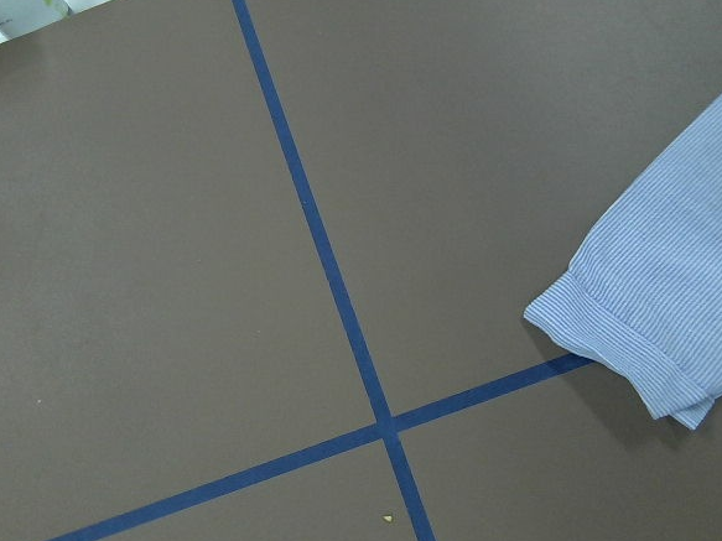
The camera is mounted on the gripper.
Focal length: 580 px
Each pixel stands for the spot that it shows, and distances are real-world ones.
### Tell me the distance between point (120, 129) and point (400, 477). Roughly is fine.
331 millimetres

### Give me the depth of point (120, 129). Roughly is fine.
446 millimetres

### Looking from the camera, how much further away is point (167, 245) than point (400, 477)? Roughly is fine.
61 millimetres

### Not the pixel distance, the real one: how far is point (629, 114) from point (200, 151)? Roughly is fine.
310 millimetres

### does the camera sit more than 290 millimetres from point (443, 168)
yes

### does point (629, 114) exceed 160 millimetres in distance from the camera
yes

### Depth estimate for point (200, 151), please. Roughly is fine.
433 millimetres

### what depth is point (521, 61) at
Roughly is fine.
427 millimetres

